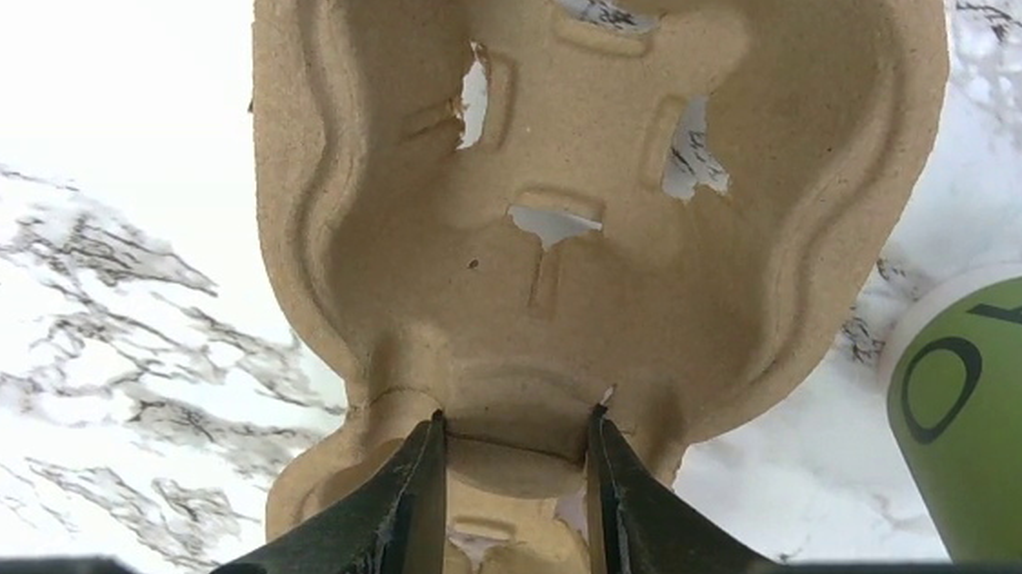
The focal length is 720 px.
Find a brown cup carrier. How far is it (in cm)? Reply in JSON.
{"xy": [795, 19], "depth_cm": 11.2}
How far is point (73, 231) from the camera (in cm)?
19.2
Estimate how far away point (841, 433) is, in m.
0.223
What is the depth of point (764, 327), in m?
0.131
